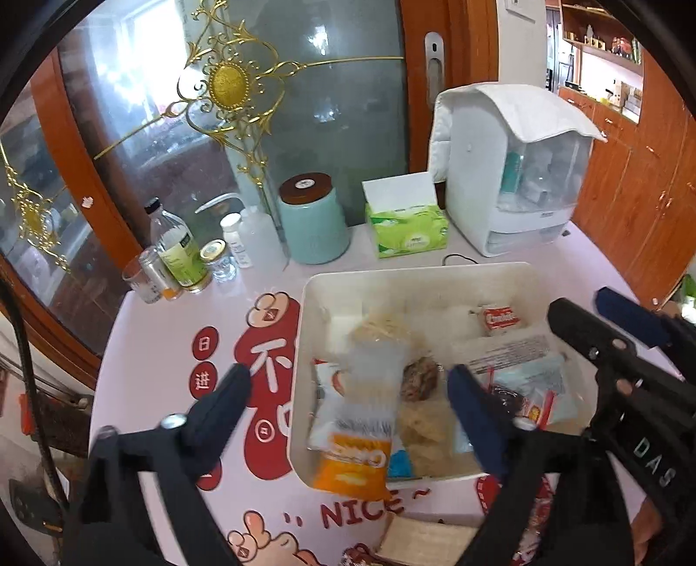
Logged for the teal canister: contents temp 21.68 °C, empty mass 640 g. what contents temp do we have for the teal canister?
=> 21.68 °C
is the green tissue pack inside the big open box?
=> No, it's behind the box.
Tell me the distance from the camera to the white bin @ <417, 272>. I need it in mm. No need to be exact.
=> Roughly 313 mm.
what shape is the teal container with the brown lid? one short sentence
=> It is a rounded cylinder.
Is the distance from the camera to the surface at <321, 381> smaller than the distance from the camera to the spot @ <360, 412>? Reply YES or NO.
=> NO.
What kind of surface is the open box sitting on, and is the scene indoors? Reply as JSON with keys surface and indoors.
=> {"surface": "table with a pale, printed covering", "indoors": true}
